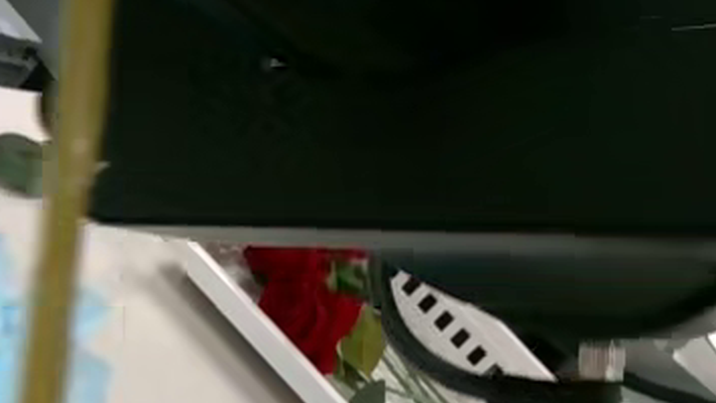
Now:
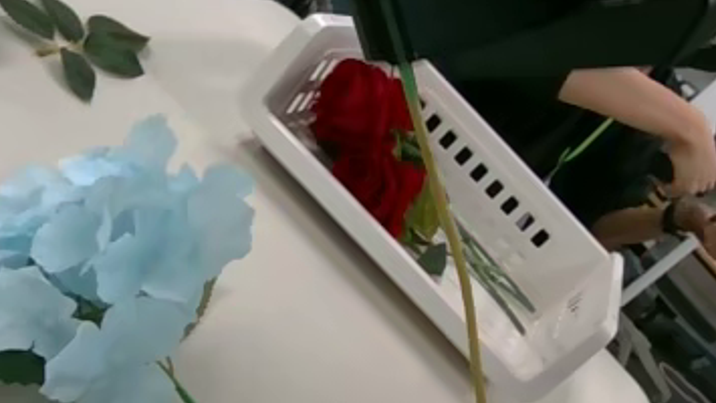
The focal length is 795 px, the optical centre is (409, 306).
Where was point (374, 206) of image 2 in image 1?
[302, 340]
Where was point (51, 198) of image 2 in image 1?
out of view
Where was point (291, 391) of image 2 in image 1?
out of view
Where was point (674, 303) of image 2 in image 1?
out of view
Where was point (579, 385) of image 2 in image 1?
out of view
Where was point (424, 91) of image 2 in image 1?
hidden
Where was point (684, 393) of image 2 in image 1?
out of view
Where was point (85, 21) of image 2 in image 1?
out of view
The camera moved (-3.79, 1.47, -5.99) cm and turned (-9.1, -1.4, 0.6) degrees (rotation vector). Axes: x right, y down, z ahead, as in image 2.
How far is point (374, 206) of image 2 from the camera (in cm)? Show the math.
Match in image 1: (302, 340)
Lens distortion: small
Corrected for the turn = (302, 340) rotated by (9.1, 1.4, -0.6) degrees = (321, 214)
Shift in x = 321 - 374 = -53 px
Pixels from centre = 321 - 409 = -88 px
Depth = (focal length * move right - pixels from centre * move ahead) / shift = (795 * (-3.79) - (-88) * (-5.99)) / (-53) = (-3013.05 - 527.12) / (-53) = -3540.17 / (-53) = 66.8 cm
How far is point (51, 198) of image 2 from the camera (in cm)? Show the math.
Match in image 1: out of view, so can't triangulate
Depth ~ 34.9 cm
